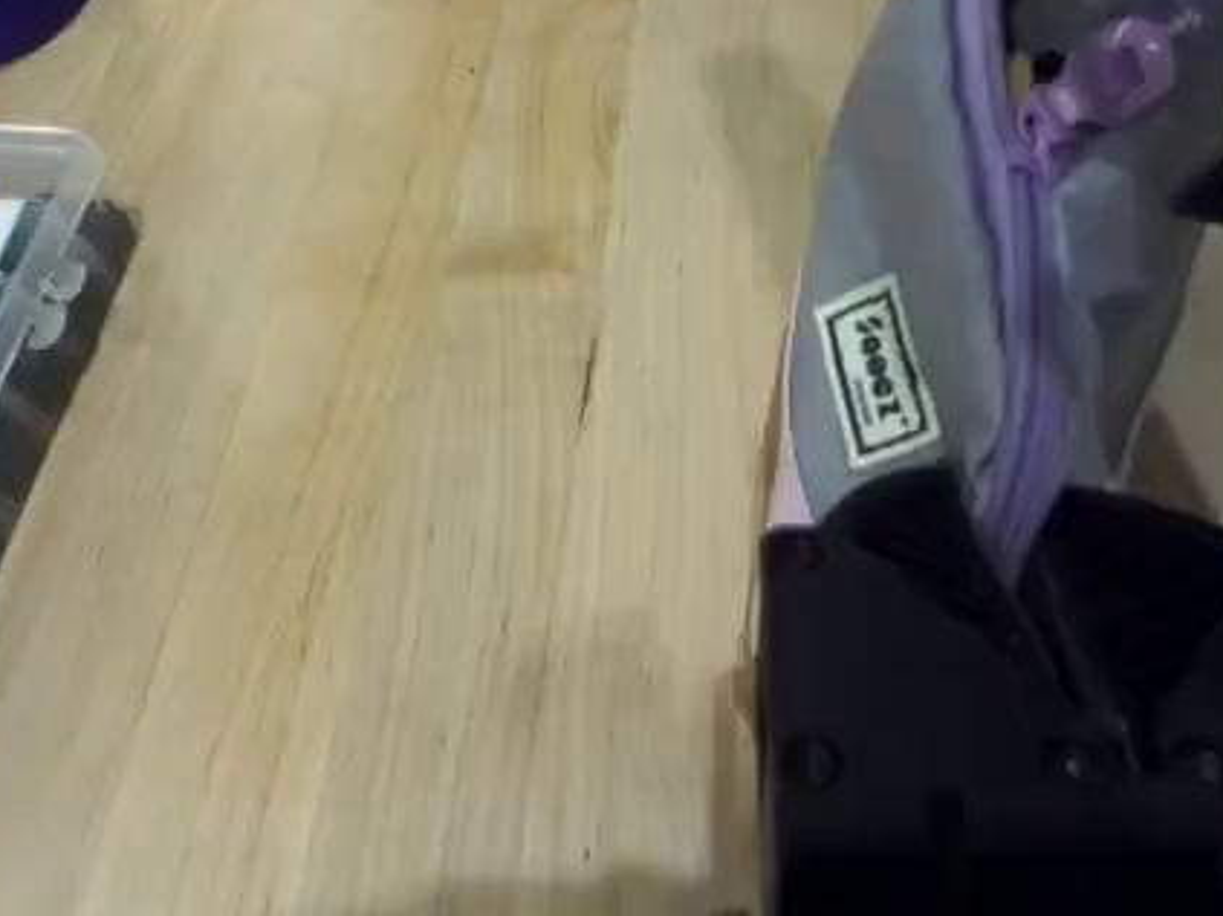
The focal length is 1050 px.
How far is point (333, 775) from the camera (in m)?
0.236
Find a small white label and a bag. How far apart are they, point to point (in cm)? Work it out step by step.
Small white label: pixel (883, 400), depth ≈ 21.4 cm
Bag: pixel (998, 264), depth ≈ 19.8 cm
Offset in the image plane ≈ 3.2 cm
Depth offset = 21.4 - 19.8 = 1.6 cm
Straight-line distance = sqrt(offset in the image plane^2 + depth offset^2) = sqrt(3.2^2 + 1.6^2) = 3.6 cm
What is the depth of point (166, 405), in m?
0.281
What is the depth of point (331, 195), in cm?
31.8
